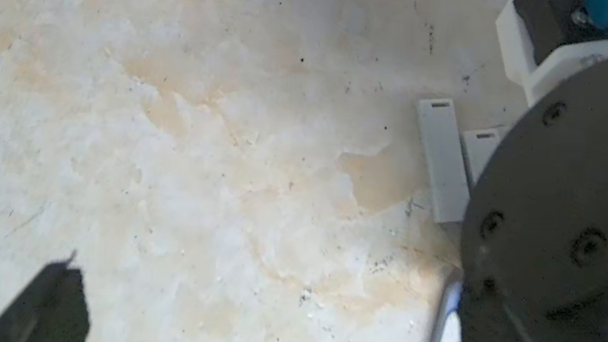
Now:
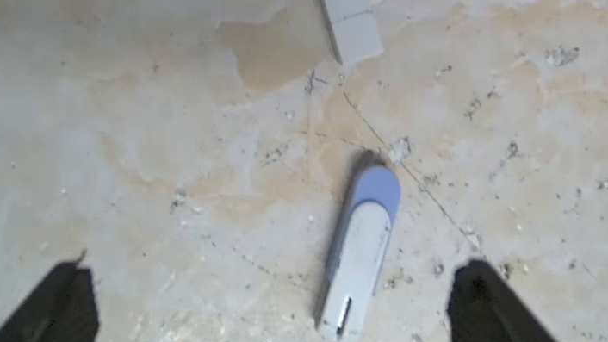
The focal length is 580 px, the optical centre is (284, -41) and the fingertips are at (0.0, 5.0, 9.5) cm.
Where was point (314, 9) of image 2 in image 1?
[413, 147]
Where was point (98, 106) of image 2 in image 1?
[247, 212]
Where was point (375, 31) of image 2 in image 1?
[463, 170]
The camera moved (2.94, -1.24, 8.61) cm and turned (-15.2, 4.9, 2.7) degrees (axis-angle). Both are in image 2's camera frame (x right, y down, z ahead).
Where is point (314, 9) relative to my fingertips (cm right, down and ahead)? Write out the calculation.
Match in image 1: (413, 147)
Lens distortion: small
Corrected for the turn = (413, 147) rotated by (15.2, -4.9, -2.7) degrees = (361, -19)
Disparity in x = 361 − 314 = 47 px
Pixels from centre = 361 − 284 = 77 px
Depth = (focal length × move right − pixels from centre × move ahead) / disparity = (580 × 2.94 − 77 × 8.61) / 47 = (1705.2 − 662.97) / 47 = 1042.23 / 47 = 22.2 cm
Right of the camera = (x − centre x) × depth / focal length = (314 − 284) × 22.2 / 580 = 1.1 cm
Down from the camera = (y − centre y) × depth / focal length = (9 − (-41)) × 22.2 / 580 = 1.9 cm
From the fingertips = (right, down, depth) − fingertips = (1.1, 1.9, 22.2) − (0.0, 5.0, 9.5) = (1.1, -3.1, 12.7) cm
Between the fingers? no
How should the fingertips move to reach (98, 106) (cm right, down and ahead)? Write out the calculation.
Match in image 1: (247, 212)
Lens distortion: small
Corrected for the turn = (247, 212) rotated by (15.2, -4.9, -2.7) degrees = (209, 48)
Disparity in x = 209 − 98 = 111 px
Pixels from centre = 209 − 284 = -75 px
Depth = (focal length × move right − pixels from centre × move ahead) / disparity = (580 × 2.94 − (-75) × 8.61) / 111 = (1705.2 − (-645.75)) / 111 = 2350.95 / 111 = 21.2 cm
Right of the camera ≈ -6.8 cm
Down from the camera ≈ 5.0 cm
From the fingertips = (right, down, depth) − fingertips = (-6.8, 5.0, 21.2) − (0.0, 5.0, 9.5) = (-6.8, 0.0, 11.7) cm
Between the fingers? no
